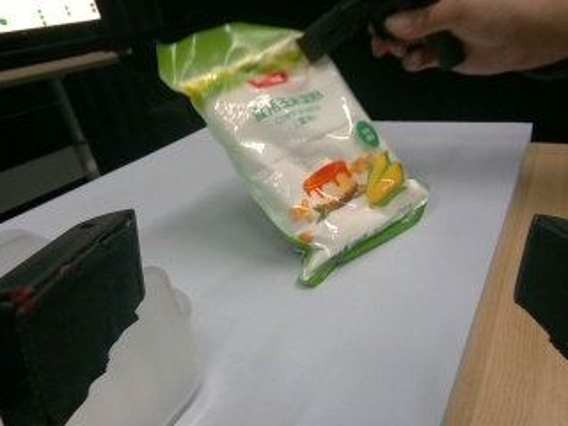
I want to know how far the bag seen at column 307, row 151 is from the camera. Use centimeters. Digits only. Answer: 30.6
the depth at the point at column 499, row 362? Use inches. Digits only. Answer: 8.5
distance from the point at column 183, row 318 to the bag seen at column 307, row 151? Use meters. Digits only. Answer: 0.172
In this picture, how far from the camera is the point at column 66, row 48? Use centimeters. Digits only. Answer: 111.3
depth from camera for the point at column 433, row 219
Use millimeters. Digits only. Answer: 322
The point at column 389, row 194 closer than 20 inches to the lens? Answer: yes
